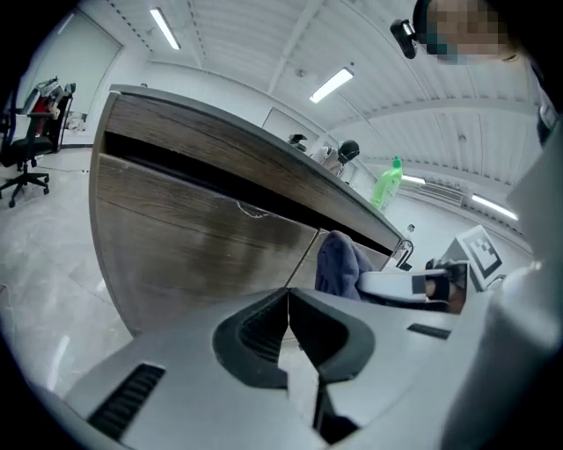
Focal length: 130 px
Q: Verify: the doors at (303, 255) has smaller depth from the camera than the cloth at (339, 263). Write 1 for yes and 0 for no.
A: 0
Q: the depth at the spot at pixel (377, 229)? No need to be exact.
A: 298 mm
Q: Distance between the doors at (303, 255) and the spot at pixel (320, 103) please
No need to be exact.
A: 3679 mm
